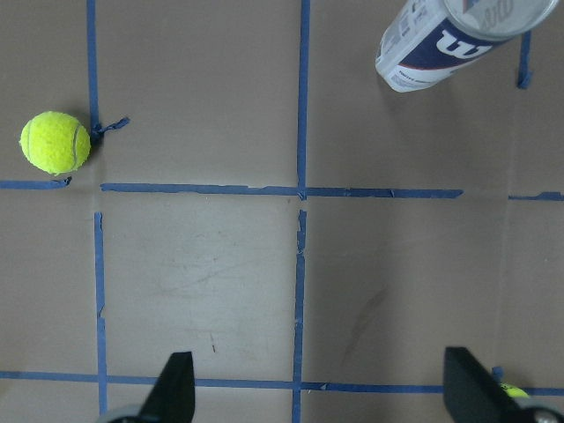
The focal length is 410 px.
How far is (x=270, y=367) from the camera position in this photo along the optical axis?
0.501 meters

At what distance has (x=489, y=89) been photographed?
17.98 inches

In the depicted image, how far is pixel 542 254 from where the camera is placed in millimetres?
477

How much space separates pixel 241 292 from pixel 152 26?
0.321m

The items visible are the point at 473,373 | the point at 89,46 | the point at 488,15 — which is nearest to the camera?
the point at 473,373

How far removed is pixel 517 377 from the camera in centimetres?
49.5

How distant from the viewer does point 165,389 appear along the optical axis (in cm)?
11.9

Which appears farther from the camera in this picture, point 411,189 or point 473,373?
point 411,189

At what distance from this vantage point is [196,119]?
1.535 feet

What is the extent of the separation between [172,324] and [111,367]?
97 mm

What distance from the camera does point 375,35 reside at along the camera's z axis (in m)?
0.453

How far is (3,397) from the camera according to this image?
0.514 meters

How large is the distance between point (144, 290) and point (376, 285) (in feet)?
0.915

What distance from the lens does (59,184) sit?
1.571 ft

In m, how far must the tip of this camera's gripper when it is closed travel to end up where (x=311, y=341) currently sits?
0.351

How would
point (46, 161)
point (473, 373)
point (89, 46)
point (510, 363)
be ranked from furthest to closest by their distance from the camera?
point (510, 363) > point (89, 46) > point (46, 161) > point (473, 373)

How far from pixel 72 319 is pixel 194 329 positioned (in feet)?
0.493

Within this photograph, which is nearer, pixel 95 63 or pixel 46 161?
pixel 46 161

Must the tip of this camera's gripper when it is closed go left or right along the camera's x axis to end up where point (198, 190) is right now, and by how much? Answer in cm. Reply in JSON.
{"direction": "left", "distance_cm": 11.4}

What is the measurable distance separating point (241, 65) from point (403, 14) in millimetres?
194

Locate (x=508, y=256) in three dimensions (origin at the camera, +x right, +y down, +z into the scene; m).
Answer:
(0.262, 0.054, 0.478)

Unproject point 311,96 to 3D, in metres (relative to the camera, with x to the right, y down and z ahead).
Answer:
(0.029, -0.130, 0.462)

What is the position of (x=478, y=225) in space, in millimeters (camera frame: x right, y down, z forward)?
(225, 17, 475)

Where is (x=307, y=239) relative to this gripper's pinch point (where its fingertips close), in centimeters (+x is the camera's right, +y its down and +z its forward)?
(1.4, -2.5, 32.1)

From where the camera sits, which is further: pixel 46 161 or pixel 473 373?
pixel 46 161

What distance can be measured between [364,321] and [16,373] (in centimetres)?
44.0

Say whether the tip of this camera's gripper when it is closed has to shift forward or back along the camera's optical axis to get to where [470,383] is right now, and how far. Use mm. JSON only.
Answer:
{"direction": "back", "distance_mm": 36}
